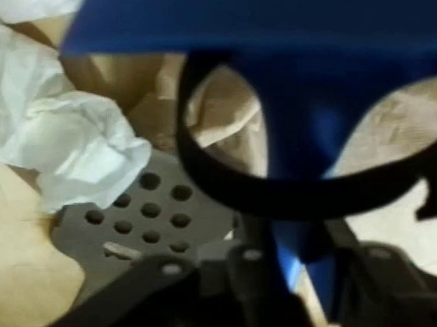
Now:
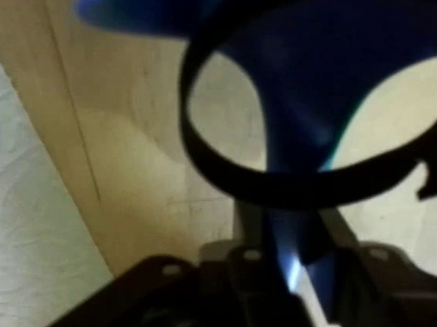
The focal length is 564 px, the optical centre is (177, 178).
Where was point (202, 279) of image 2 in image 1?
on the gripper
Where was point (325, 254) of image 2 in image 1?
on the gripper
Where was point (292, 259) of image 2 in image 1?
moved
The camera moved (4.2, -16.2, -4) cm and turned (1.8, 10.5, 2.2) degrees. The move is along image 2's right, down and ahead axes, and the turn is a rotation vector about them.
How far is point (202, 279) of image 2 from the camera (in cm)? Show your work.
Match in image 1: it moves with the camera, so can't triangulate
Depth by eye ≈ 12.6 cm
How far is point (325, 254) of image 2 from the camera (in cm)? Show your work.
Match in image 1: it moves with the camera, so can't triangulate
Depth by eye ≈ 14.0 cm
